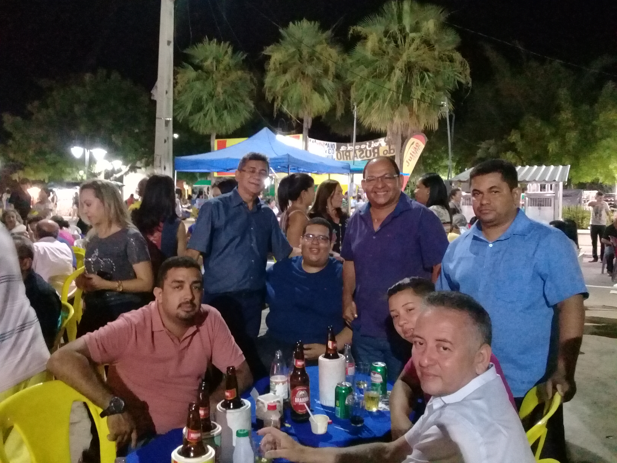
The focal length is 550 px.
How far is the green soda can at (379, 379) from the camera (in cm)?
226.5
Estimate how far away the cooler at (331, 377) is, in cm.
221.3
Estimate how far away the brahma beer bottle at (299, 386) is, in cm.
205.5
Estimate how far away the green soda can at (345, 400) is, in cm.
209.0
